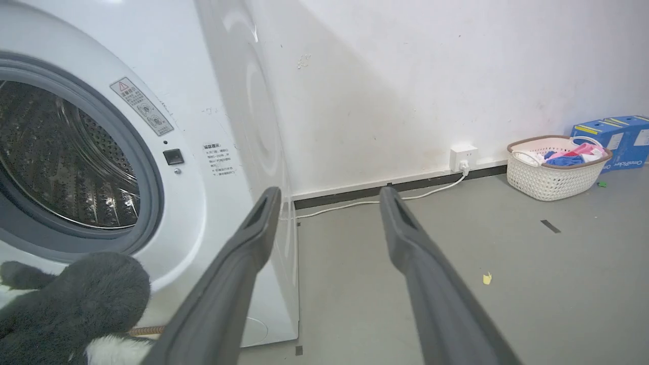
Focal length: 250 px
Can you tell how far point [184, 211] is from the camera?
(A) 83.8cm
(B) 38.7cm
B
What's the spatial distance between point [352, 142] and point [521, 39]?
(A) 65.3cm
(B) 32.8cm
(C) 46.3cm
A
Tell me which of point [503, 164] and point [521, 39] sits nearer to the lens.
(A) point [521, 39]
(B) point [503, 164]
A
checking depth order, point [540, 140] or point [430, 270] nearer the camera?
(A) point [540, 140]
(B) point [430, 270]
B
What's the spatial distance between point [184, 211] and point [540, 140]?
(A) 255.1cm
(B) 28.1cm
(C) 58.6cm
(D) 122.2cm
D
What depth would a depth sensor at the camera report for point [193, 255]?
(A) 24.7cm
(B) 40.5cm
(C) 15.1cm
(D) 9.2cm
B
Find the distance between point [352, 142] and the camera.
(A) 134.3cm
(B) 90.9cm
B
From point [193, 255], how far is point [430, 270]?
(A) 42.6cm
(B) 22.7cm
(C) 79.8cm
A
